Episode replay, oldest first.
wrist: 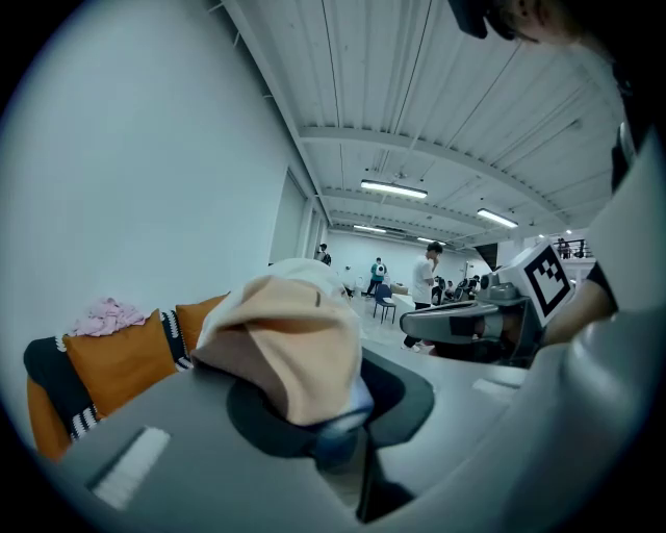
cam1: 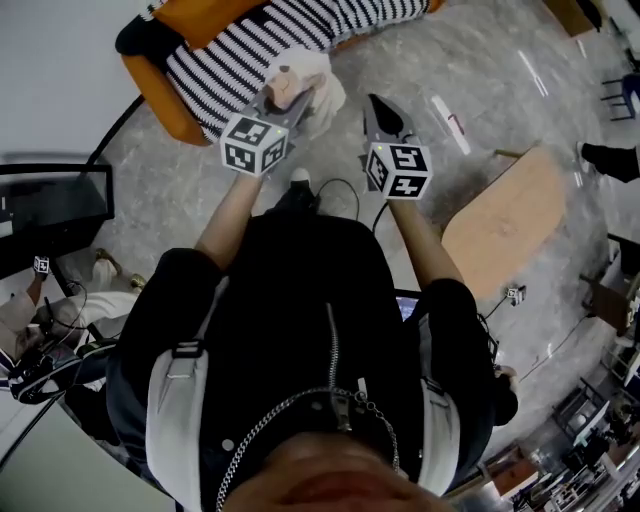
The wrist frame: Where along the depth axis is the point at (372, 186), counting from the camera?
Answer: About 238 centimetres
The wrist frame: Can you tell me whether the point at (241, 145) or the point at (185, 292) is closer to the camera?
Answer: The point at (185, 292)
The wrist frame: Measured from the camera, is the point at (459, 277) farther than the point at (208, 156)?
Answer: Yes
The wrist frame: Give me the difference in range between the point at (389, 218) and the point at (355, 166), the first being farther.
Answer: About 180 centimetres
